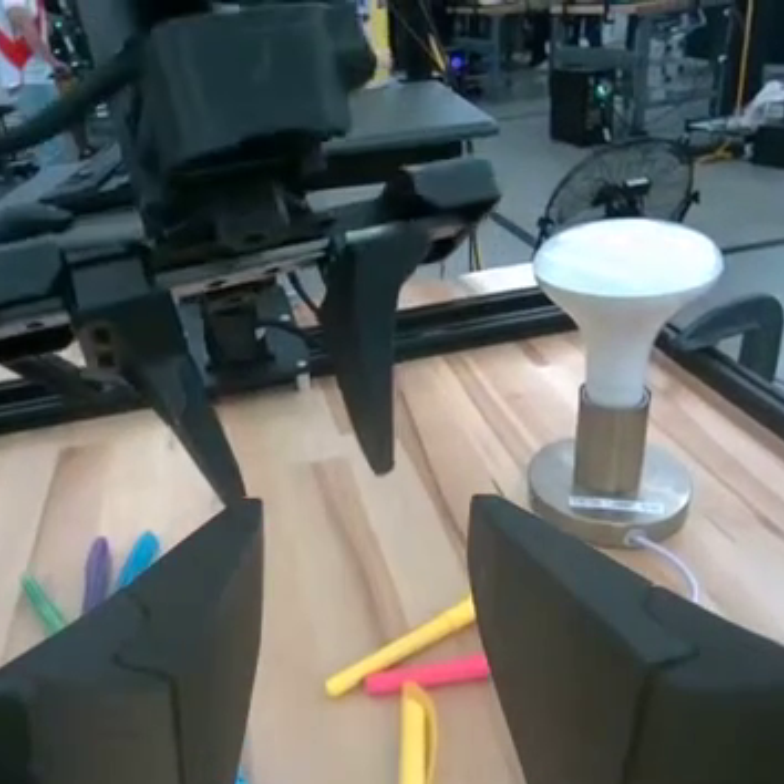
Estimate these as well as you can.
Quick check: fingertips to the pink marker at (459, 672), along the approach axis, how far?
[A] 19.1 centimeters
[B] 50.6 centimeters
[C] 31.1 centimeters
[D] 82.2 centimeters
[A] 19.1 centimeters
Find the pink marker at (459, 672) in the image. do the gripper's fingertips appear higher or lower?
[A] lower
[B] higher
[B] higher
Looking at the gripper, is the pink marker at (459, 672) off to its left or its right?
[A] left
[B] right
[B] right
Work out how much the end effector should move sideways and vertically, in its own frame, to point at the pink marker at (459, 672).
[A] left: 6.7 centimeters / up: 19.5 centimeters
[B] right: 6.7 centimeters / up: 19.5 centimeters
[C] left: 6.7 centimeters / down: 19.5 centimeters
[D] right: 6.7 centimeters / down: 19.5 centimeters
[D] right: 6.7 centimeters / down: 19.5 centimeters
